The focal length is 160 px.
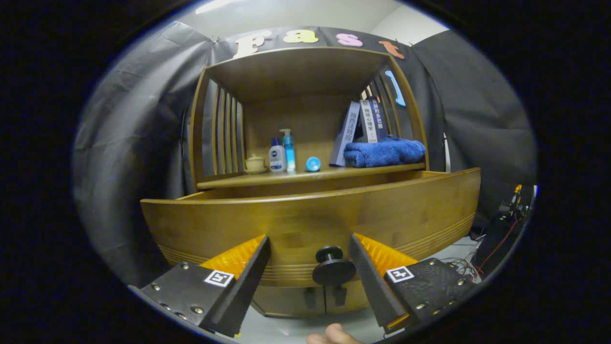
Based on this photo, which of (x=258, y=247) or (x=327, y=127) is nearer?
(x=258, y=247)

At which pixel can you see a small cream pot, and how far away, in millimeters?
(255,163), 546 millimeters

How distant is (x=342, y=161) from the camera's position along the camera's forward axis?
1.547 ft

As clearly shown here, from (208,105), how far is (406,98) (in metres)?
0.851

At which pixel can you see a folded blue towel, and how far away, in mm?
(384,152), 284 mm

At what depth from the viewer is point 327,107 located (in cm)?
62.5

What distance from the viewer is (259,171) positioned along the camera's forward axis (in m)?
0.553

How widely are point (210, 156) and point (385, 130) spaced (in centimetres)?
74.3

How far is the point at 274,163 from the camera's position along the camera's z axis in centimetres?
55.6

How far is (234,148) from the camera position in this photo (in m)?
0.538

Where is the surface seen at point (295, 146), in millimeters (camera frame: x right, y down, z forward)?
(-40, -117, 638)

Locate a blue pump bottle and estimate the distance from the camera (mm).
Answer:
(288, 149), 570 mm

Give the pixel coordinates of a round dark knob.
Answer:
(333, 268)

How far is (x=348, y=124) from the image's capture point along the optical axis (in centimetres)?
47.2

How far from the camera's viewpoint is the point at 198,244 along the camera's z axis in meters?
0.151

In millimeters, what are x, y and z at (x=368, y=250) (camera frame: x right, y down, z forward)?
(52, 74, 108)

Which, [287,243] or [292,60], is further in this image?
[292,60]

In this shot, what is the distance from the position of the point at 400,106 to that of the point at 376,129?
424mm

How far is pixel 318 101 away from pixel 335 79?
152 mm

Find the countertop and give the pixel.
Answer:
(305, 177)

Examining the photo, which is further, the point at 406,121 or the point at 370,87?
the point at 406,121

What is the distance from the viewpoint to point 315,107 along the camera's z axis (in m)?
0.624
